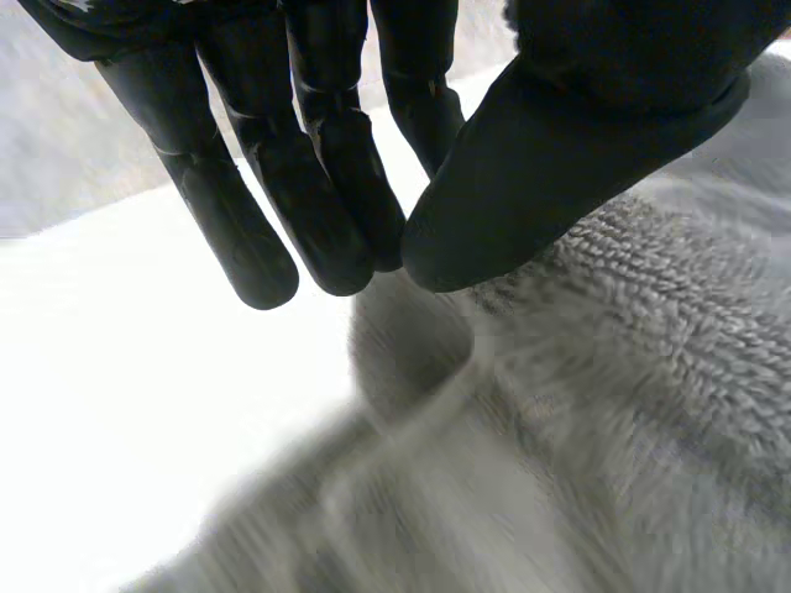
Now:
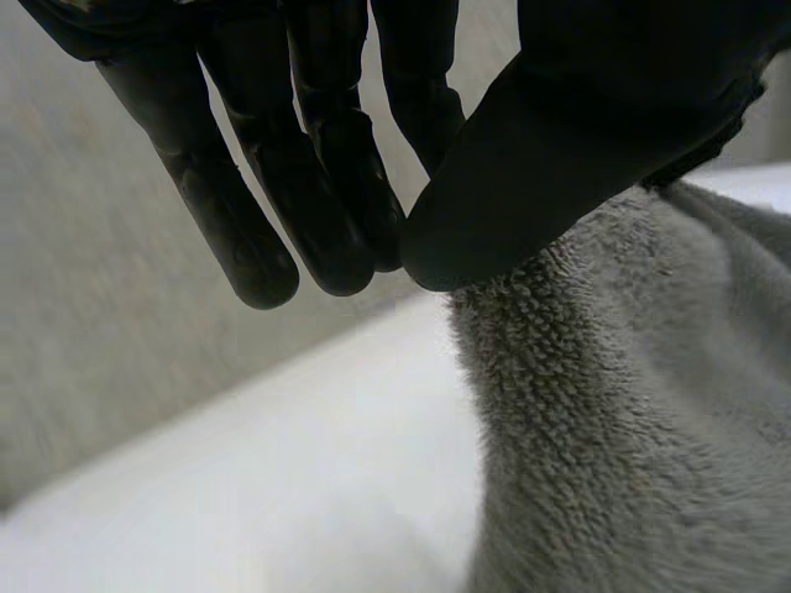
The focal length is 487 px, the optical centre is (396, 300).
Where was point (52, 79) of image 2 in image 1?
out of view
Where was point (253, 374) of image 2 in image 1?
[72, 212]
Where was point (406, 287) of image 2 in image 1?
hidden
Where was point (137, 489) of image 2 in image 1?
out of view
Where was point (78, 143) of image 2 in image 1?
out of view
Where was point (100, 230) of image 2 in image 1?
out of view
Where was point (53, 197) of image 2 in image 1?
out of view
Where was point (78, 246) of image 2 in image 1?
out of view
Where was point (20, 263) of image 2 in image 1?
out of view
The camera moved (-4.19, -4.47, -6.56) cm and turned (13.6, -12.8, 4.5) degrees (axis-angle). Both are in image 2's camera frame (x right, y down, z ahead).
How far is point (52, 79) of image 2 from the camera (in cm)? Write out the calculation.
In image 1: out of view, so can't triangulate
Depth by eye ≈ 60.8 cm
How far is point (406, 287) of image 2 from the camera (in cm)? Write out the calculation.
In image 1: hidden, so can't triangulate
Depth by eye ≈ 82.3 cm
